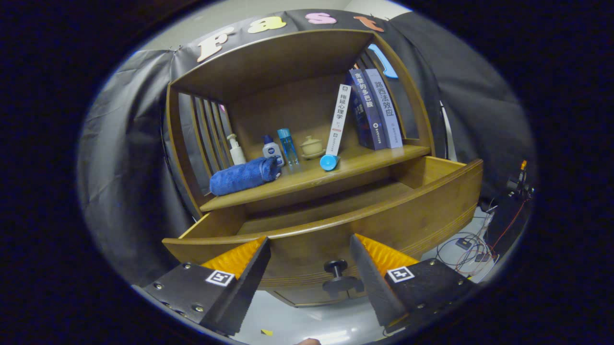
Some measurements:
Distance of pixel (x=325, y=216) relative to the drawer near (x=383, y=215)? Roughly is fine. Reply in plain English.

Around 24 centimetres.

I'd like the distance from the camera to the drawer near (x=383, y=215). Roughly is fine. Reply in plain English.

14 centimetres, roughly.

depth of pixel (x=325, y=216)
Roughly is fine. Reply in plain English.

It's roughly 36 centimetres from the lens.

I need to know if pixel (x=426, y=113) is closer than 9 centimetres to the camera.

nope

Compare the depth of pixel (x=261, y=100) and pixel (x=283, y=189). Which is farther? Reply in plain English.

Pixel (x=261, y=100) lies farther out.

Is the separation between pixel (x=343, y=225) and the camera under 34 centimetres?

yep

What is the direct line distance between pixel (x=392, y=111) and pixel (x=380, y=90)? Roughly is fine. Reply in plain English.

I get 7 centimetres.

